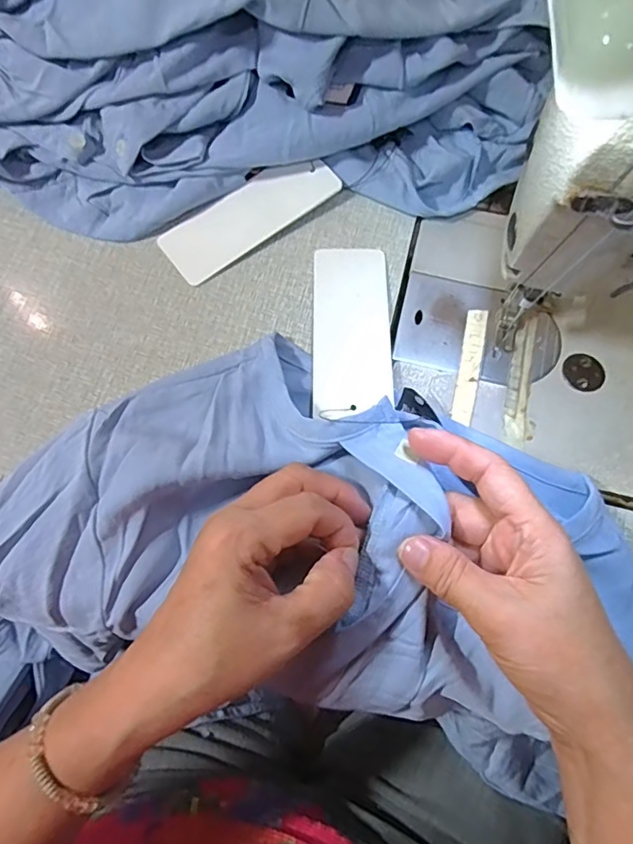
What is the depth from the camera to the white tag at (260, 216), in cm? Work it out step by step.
Edge pixels: (172, 265), (328, 168)
True size across the view ≈ 11.9 cm
Size in the image = √((328 − 172)² + (265 − 168)²) = 184 px
Focal length ≈ 540 px
Depth = focal length × true size / size in the image = 540 × 11.9 / 184 = 34.9 cm
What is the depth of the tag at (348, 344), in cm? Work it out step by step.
Edge pixels: (353, 248), (353, 415)
True size across the view ≈ 10.0 cm
Size in the image = 415 − 248 = 167 px
Depth = focal length × true size / size in the image = 540 × 10.0 / 167 = 32.3 cm
